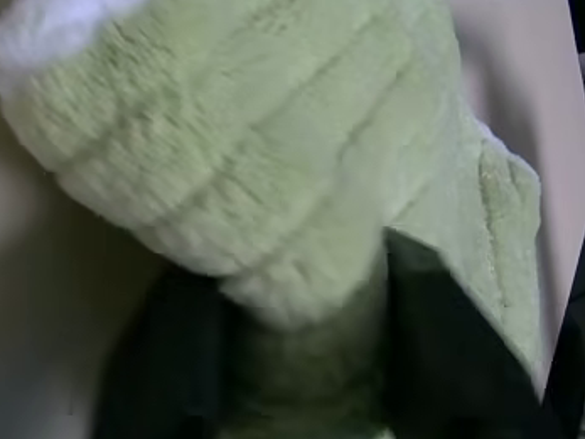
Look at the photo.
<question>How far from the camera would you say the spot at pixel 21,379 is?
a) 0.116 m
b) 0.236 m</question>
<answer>a</answer>
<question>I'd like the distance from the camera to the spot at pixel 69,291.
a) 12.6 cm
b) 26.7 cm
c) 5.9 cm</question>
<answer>a</answer>
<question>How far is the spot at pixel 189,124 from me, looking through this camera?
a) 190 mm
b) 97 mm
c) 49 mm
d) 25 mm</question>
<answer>b</answer>
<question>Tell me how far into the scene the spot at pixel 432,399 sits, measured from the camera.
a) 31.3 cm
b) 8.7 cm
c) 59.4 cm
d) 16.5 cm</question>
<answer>b</answer>
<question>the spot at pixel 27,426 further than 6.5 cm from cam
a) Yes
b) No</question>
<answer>a</answer>
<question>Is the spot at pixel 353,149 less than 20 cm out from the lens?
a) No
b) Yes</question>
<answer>b</answer>
